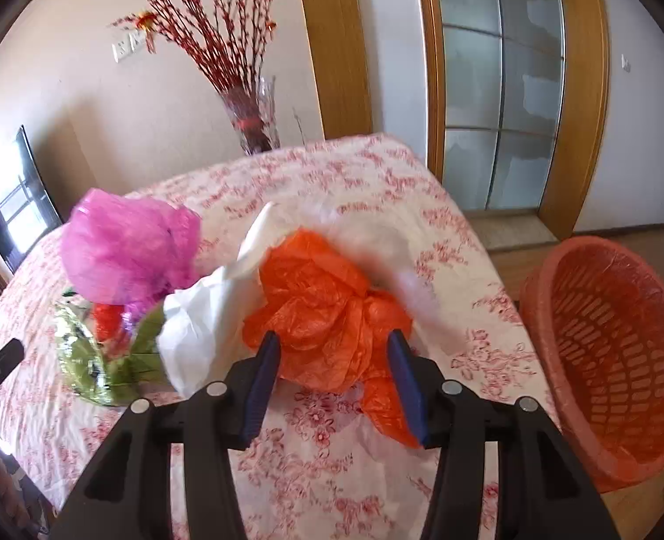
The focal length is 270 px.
Identify the one closer to the camera: the point at [314, 255] or the point at [440, 272].
Of the point at [314, 255] and the point at [440, 272], nearest the camera position is the point at [314, 255].

Identify the one closer to the camera: the point at [328, 182] or the point at [351, 412].
Of the point at [328, 182] and the point at [351, 412], nearest the camera position is the point at [351, 412].

Identify the one closer to the camera: the point at [309, 456] or the point at [225, 233].
Of the point at [309, 456] and the point at [225, 233], nearest the camera position is the point at [309, 456].

How far back from the lens is the point at [137, 252]? Answer in centimeters.
From where the picture was taken, the point at [137, 252] is about 17 cm away.

Estimate the true distance between the point at [314, 255] and the point at [225, 233]. Answer in centimeters.
distance from the point at [314, 255] to the point at [225, 233] is roughly 18 cm

What's the distance between the point at [440, 272] and the point at [137, 252]? Answer in centimeters.
The point at [440, 272] and the point at [137, 252] sit about 24 cm from each other.

